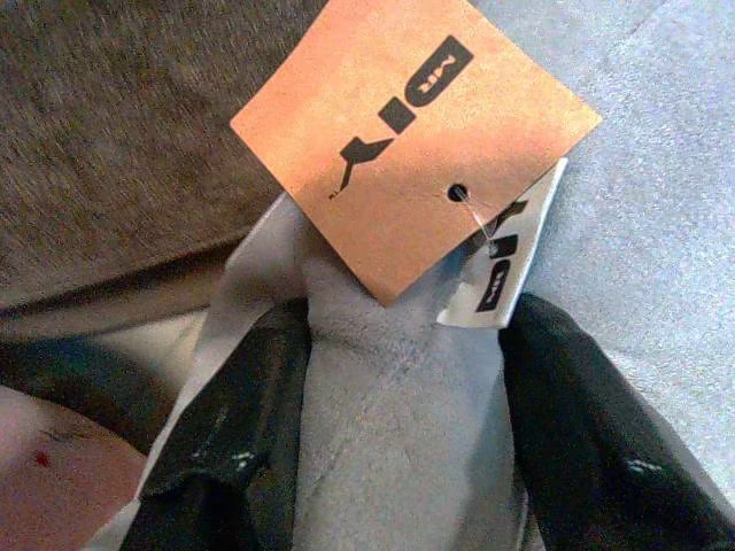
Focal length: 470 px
depth at the spot at (319, 320) = 0.091 meters.
the spot at (451, 215) camera depth = 0.087 meters.
camera depth of the spot at (435, 152) = 0.084 meters.
farther from camera (the spot at (368, 514) vs the spot at (664, 188)) = The spot at (664, 188).
the spot at (486, 229) range from camera = 0.091 meters.
